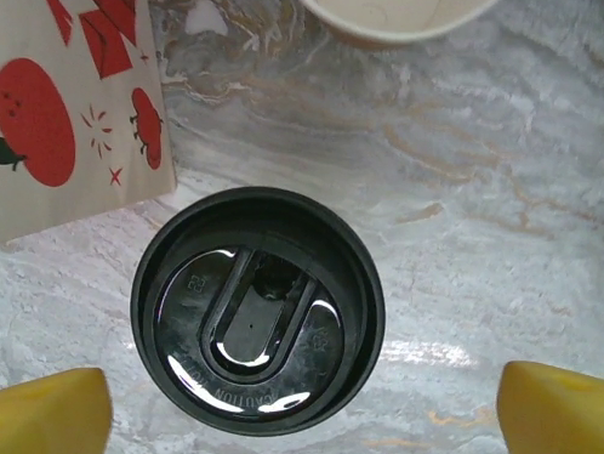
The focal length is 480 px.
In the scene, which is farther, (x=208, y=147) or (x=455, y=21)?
(x=208, y=147)

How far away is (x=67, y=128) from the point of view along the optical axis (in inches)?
6.11

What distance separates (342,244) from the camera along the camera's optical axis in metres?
0.15

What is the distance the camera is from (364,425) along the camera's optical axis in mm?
270

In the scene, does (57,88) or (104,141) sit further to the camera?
(104,141)

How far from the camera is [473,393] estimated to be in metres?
0.26

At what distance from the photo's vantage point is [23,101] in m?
0.13

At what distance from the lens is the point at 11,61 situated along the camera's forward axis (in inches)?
5.13

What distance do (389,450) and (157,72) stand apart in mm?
243

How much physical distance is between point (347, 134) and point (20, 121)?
0.499ft

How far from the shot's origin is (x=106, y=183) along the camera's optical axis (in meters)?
0.18

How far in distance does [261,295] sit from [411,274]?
0.410 feet

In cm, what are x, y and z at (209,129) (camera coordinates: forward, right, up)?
(24.6, -4.9, 5.1)

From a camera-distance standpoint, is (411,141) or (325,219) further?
(411,141)

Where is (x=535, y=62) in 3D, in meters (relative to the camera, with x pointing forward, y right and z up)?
(0.230, 0.115, 0.081)

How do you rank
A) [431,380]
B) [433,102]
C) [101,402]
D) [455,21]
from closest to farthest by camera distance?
1. [101,402]
2. [455,21]
3. [433,102]
4. [431,380]

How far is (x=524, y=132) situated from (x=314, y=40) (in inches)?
4.55

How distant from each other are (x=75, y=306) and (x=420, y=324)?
193 millimetres

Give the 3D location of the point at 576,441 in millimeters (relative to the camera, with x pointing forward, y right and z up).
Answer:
(71, 41, -32)

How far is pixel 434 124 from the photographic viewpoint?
238 mm

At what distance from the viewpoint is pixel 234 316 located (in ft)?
0.50

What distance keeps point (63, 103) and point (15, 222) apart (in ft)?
0.16

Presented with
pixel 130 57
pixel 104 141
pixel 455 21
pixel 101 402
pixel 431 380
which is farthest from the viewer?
pixel 431 380
